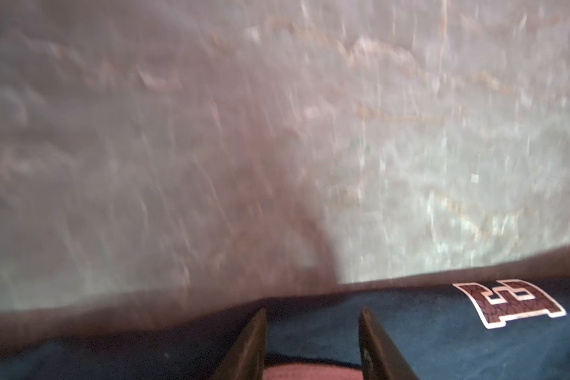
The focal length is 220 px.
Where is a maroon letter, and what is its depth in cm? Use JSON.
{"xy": [510, 302], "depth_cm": 13.1}
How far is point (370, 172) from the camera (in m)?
0.113
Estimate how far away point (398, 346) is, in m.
0.114
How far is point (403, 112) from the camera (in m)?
0.119
